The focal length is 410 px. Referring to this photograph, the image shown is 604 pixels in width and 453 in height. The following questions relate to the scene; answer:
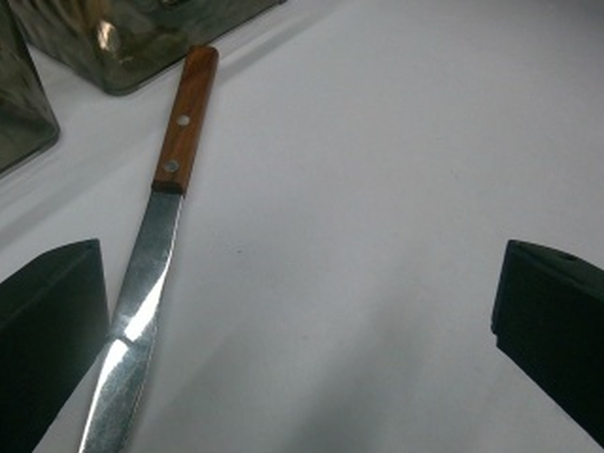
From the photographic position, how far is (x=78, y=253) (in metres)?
0.076

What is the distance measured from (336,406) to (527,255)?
0.239 feet

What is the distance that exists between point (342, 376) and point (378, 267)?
44 millimetres

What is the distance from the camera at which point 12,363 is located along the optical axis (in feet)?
0.187

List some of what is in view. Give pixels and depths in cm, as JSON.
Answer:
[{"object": "knife", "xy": [165, 218], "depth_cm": 15.1}]

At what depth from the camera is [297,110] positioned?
0.676ft

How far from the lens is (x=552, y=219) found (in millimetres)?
184

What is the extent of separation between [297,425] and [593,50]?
0.975ft

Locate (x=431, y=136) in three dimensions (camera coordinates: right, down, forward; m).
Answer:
(0.062, -0.044, 0.207)

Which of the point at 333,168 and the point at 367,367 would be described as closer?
the point at 367,367

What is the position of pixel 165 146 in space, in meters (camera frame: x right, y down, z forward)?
(-0.058, -0.034, 0.167)

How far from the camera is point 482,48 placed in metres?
0.265

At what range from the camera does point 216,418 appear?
0.389 ft

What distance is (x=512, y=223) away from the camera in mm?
180

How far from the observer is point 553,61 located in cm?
26.4

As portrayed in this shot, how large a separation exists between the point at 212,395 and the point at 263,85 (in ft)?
0.513

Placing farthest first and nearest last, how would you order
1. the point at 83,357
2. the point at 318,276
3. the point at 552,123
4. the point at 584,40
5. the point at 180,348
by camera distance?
the point at 584,40, the point at 552,123, the point at 318,276, the point at 180,348, the point at 83,357

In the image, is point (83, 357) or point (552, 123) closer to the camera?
point (83, 357)
